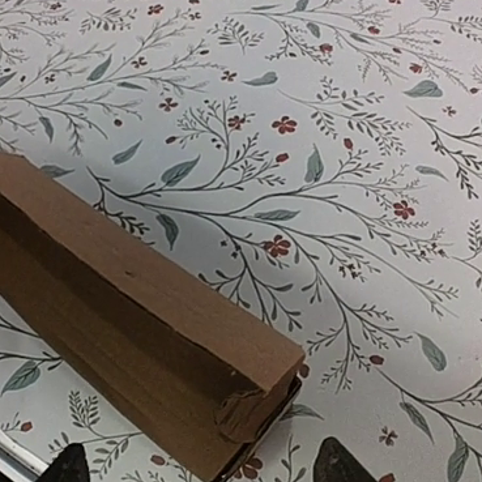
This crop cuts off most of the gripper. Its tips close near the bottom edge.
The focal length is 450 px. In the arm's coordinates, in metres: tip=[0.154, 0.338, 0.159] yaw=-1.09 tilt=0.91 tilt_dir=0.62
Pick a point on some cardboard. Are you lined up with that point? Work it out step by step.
Cardboard: pixel (197, 372)
Spot straight below the gripper: (228, 455)
Gap right in the image ≈ -0.009 m
Gap up in the image ≈ 0.030 m
Image right, in the arm's axes = (cos(yaw), sin(yaw)) = (cos(-1.09), sin(-1.09)) = (0.462, -0.887)
Image up, in the arm's axes = (-sin(yaw), cos(yaw)) = (0.887, 0.462)
Move = gap right × image right + gap up × image up = -0.009 × (0.462, -0.887) + 0.030 × (0.887, 0.462) = (0.022, 0.022) m
Target = tip + move = (0.154, 0.338) + (0.022, 0.022) = (0.176, 0.360) m
Distance to move = √(0.022² + 0.022²) = 0.031 m
Lined up (within 0.02 m)? 0.031 ≥ 0.02, so no
